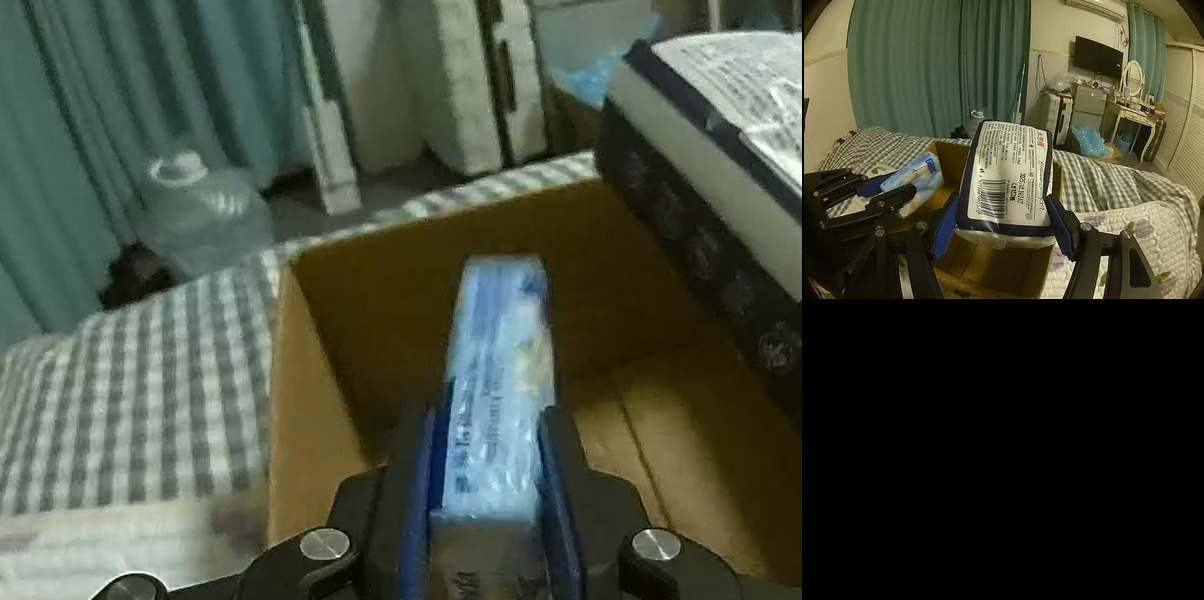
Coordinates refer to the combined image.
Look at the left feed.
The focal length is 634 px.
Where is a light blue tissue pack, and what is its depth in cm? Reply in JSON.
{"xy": [499, 387], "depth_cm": 10.2}
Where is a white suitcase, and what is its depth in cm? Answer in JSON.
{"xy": [471, 80], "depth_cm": 155.8}
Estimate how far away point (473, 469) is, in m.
0.088
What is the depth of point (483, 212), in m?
0.211
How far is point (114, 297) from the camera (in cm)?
149.7
